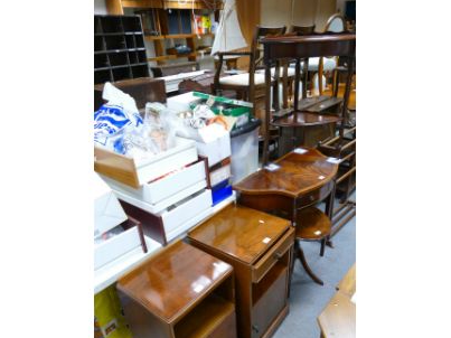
Edge to edge, the blue and white plastic bag at (116, 120) spans 0.29 m.
